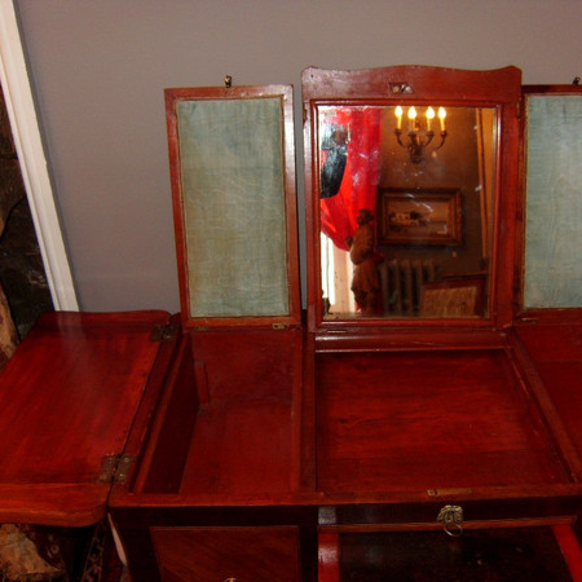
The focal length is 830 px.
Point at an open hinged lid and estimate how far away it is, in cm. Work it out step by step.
Position in the image: (233, 204)
Opposite edges: (228, 80), (243, 323)
Apparent size = sqrt((243 - 228)**2 + (323 - 80)**2) = 243 px
Real size ~ 38.8 cm
Depth = focal length * real size / apparent size = 830 * 38.8 / 243 = 132.5 cm
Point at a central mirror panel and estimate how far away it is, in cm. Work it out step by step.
Position in the image: (410, 198)
Opposite edges: (405, 327), (415, 66)
Apparent size = sqrt((415 - 405)**2 + (327 - 66)**2) = 261 px
Real size ~ 41.3 cm
Depth = focal length * real size / apparent size = 830 * 41.3 / 261 = 131.3 cm
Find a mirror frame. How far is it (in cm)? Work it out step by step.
Position in the image: (405, 95)
Opposite edges: (410, 66), (431, 327)
Apparent size = sqrt((431 - 410)**2 + (327 - 66)**2) = 262 px
Real size ~ 40.3 cm
Depth = focal length * real size / apparent size = 830 * 40.3 / 262 = 127.7 cm
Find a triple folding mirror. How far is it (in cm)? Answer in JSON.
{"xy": [404, 198], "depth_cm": 131.4}
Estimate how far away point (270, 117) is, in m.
1.29
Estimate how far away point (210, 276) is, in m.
1.35
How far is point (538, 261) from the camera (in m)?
1.35
